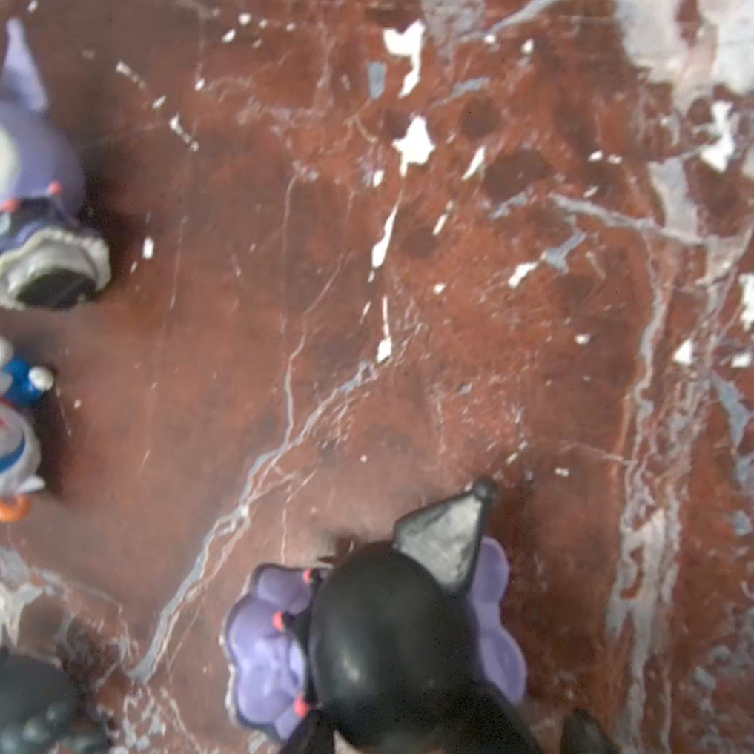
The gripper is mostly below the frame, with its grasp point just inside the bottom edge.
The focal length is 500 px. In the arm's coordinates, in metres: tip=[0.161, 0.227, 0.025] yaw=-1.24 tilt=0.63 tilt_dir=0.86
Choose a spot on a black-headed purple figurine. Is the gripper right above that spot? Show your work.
Black-headed purple figurine: pixel (386, 651)
Going straight down, the gripper lands at: (435, 731)
Error right in the image: about -0.005 m
Error up in the image: about 0.016 m
Image right, in the arm's axes = (cos(yaw), sin(yaw)) = (cos(-1.24), sin(-1.24)) = (0.325, -0.946)
Image up, in the arm's axes = (-sin(yaw), cos(yaw)) = (0.946, 0.325)
Move = error right * image right + error up * image up = -0.005 * (0.325, -0.946) + 0.016 * (0.946, 0.325) = (0.014, 0.010) m
Target = tip + move = (0.161, 0.227) + (0.014, 0.010) = (0.175, 0.237) m
Distance to move = sqrt(0.014^2 + 0.010^2) = 0.017 m
Lined up (within 0.02 m)? 0.017 < 0.02, so yes
